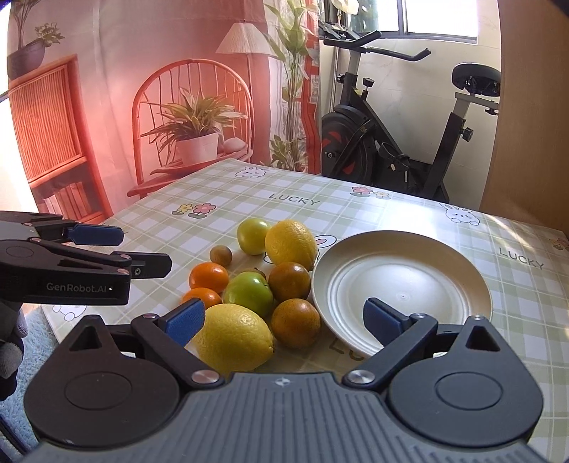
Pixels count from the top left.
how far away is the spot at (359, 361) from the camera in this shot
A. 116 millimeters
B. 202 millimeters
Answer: B
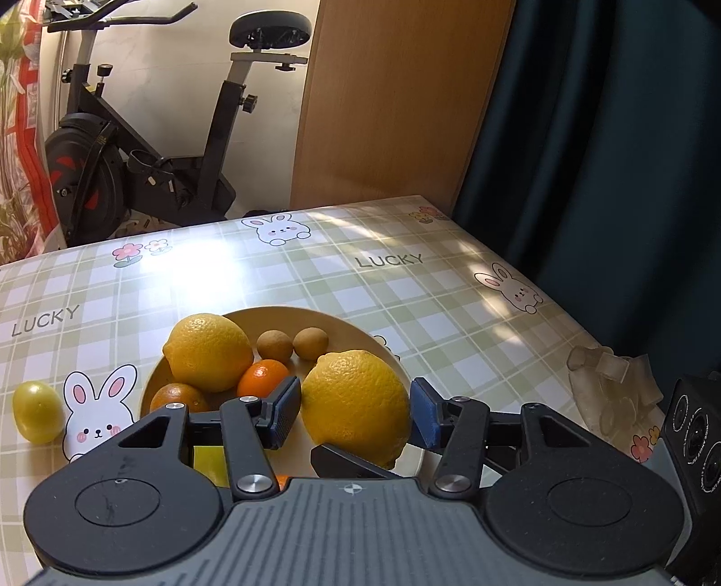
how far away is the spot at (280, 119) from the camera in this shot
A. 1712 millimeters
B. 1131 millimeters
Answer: B
